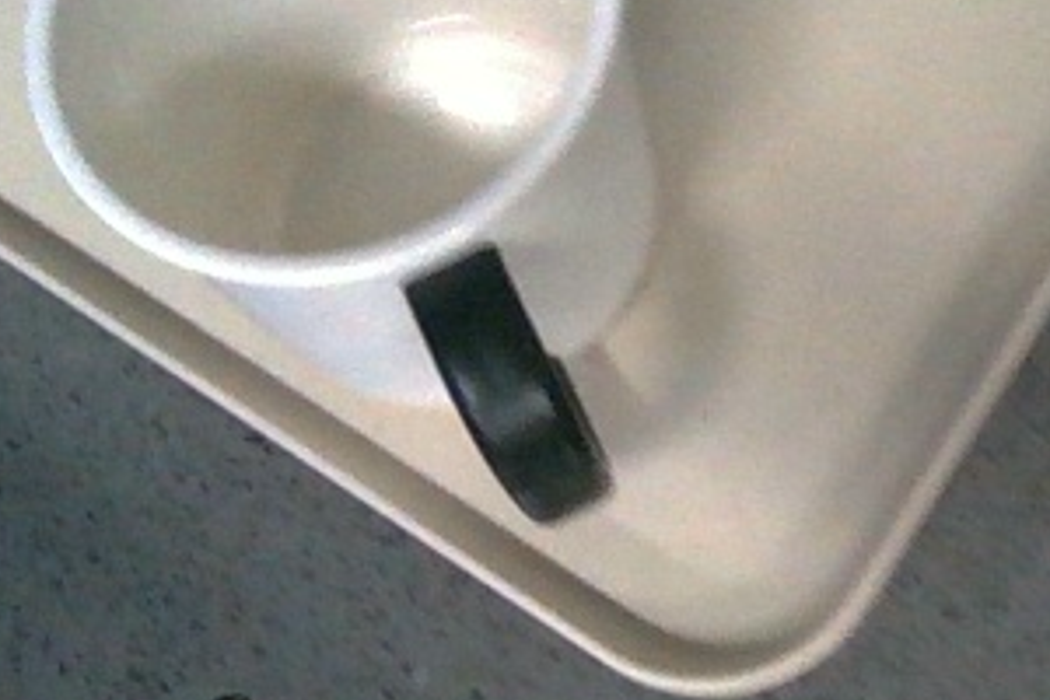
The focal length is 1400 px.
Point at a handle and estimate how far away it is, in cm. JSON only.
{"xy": [512, 397], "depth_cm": 21.1}
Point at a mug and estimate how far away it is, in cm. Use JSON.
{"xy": [327, 64], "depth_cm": 29.5}
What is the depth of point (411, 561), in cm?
27.6
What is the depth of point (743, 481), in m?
0.275
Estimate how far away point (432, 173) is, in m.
0.299
